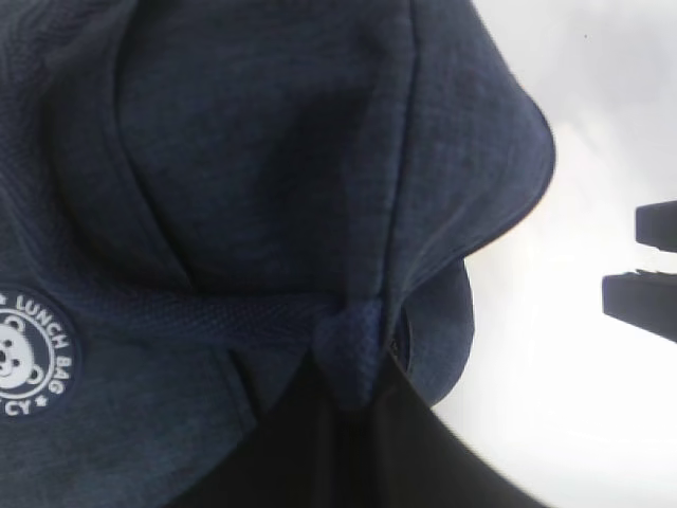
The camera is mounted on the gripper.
I'd like the distance from the camera to pixel (589, 411).
approx. 36.4 cm
For this image, determine the depth of pixel (651, 119).
approx. 39.5 cm
Could you estimate how far pixel (582, 203) is from the camera?
approx. 37.5 cm
Guess how far pixel (642, 134) is from the lens.
approx. 39.2 cm
